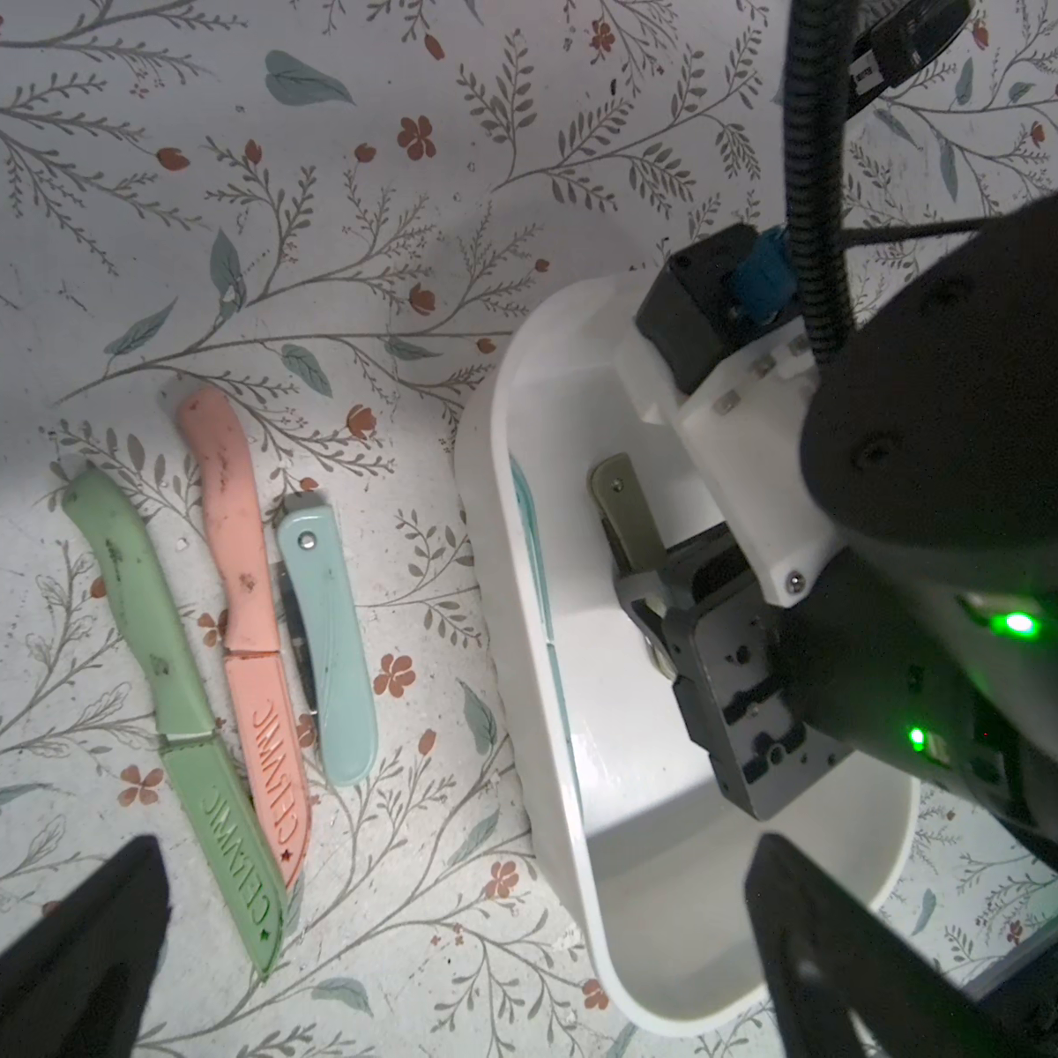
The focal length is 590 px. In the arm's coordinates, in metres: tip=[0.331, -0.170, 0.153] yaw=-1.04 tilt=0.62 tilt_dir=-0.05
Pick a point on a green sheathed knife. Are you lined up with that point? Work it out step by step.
Green sheathed knife: pixel (167, 659)
Spot straight below the gripper: (325, 693)
Offset right in the picture: about -0.052 m
Offset up in the picture: about 0.014 m
Picture right, in the arm's axes = (cos(yaw), sin(yaw)) = (cos(-1.04), sin(-1.04)) = (0.506, -0.862)
Picture up, in the arm's axes = (-sin(yaw), cos(yaw)) = (0.862, 0.506)
Move = offset right * picture right + offset up * picture up = -0.052 * (0.506, -0.862) + 0.014 * (0.862, 0.506) = (-0.014, 0.052) m
Goal = tip + move = (0.331, -0.170) + (-0.014, 0.052) = (0.317, -0.118) m
Length of the move = sqrt((-0.014)^2 + 0.052^2) = 0.054 m
Lined up (within 0.02 m)? 0.054 >= 0.02, so no
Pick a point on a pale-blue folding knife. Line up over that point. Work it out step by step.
Pale-blue folding knife: pixel (323, 642)
Spot straight below the gripper: (325, 693)
Offset right in the picture: about -0.002 m
Offset up in the picture: about 0.017 m
Picture right, in the arm's axes = (cos(yaw), sin(yaw)) = (cos(-1.04), sin(-1.04)) = (0.506, -0.862)
Picture up, in the arm's axes = (-sin(yaw), cos(yaw)) = (0.862, 0.506)
Move = offset right * picture right + offset up * picture up = -0.002 * (0.506, -0.862) + 0.017 * (0.862, 0.506) = (0.014, 0.010) m
Goal = tip + move = (0.331, -0.170) + (0.014, 0.010) = (0.345, -0.160) m
Length of the move = sqrt(0.014^2 + 0.010^2) = 0.017 m
Lined up before moving (within 0.02 m)? 0.017 < 0.02, so yes
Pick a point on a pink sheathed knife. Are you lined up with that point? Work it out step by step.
Pink sheathed knife: pixel (240, 586)
Spot straight below the gripper: (325, 693)
Offset right in the picture: about -0.030 m
Offset up in the picture: about 0.036 m
Picture right, in the arm's axes = (cos(yaw), sin(yaw)) = (cos(-1.04), sin(-1.04)) = (0.506, -0.862)
Picture up, in the arm's axes = (-sin(yaw), cos(yaw)) = (0.862, 0.506)
Move = offset right * picture right + offset up * picture up = -0.030 * (0.506, -0.862) + 0.036 * (0.862, 0.506) = (0.016, 0.044) m
Goal = tip + move = (0.331, -0.170) + (0.016, 0.044) = (0.347, -0.126) m
Length of the move = sqrt(0.016^2 + 0.044^2) = 0.047 m
Lined up (within 0.02 m)? 0.047 >= 0.02, so no
